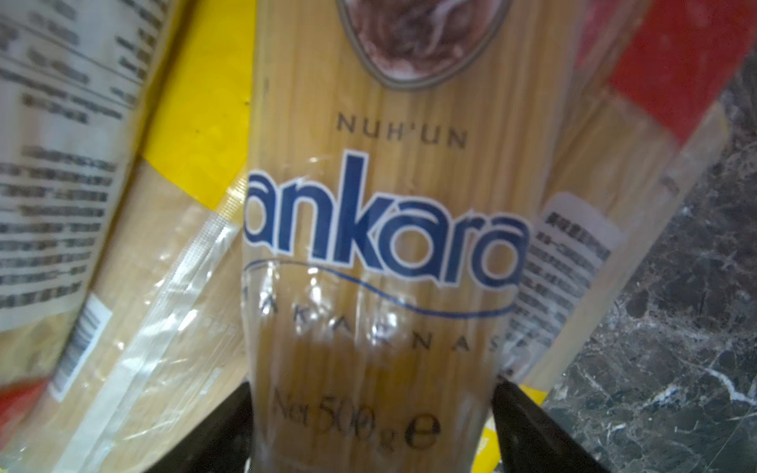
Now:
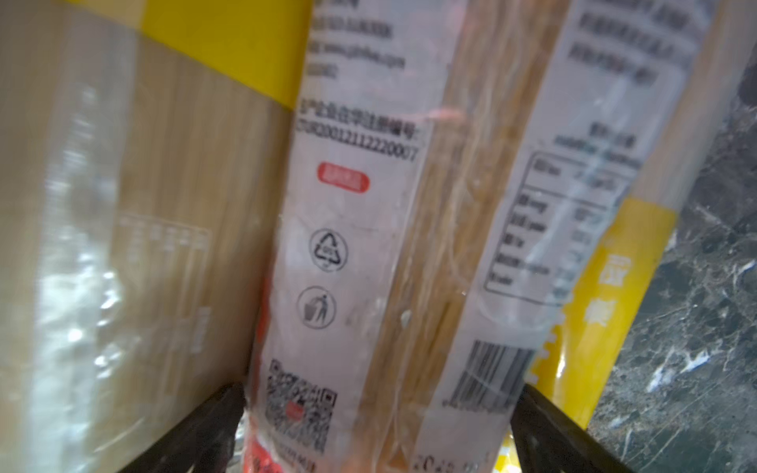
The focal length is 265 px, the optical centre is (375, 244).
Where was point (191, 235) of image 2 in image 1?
[226, 329]
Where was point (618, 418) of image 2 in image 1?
out of view
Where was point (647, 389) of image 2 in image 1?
out of view
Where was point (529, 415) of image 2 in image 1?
on the gripper
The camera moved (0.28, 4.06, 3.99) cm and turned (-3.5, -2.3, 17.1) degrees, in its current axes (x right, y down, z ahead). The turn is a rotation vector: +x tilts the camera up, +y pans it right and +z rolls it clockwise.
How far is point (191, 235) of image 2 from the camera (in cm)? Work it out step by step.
Same point in image 1: (226, 329)
Lens distortion: small
With the camera's turn undone = (226, 329) rotated by (3.5, 2.3, -17.1) degrees = (270, 347)
Parallax in y = 347 - 235 = 112 px
Pixels from centre = 347 - 244 = 103 px
Depth = (focal length · move down - pixels from centre · move ahead) / parallax = (265 · 4.06 - 103 · 3.99) / 112 = (1075.9 - 410.97) / 112 = 664.93 / 112 = 5.9 cm
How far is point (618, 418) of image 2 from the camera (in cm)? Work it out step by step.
Same point in image 1: out of view, so can't triangulate
Estimated depth ≈ 15.3 cm
